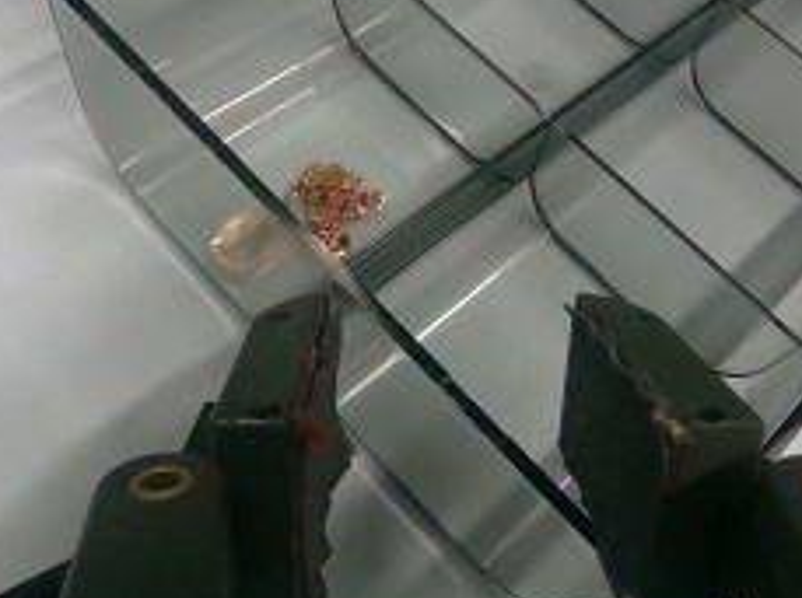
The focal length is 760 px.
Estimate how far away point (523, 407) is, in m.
0.143
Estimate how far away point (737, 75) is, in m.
0.173
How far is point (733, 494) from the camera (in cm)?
7.1
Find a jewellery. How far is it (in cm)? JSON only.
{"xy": [327, 190], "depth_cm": 15.2}
